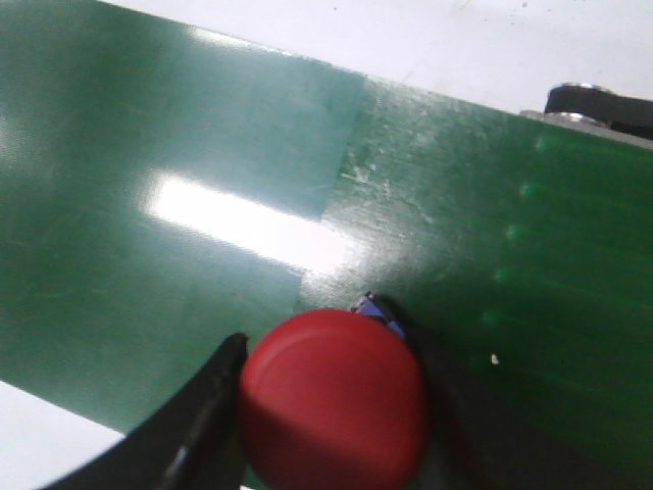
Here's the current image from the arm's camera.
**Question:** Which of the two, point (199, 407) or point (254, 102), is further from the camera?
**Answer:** point (254, 102)

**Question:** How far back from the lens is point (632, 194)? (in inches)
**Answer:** 6.3 in

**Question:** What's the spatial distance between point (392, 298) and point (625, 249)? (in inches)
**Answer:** 2.9 in

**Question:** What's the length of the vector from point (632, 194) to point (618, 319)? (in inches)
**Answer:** 1.6 in

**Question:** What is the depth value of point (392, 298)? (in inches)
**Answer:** 6.7 in

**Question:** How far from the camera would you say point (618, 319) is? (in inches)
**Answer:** 6.2 in

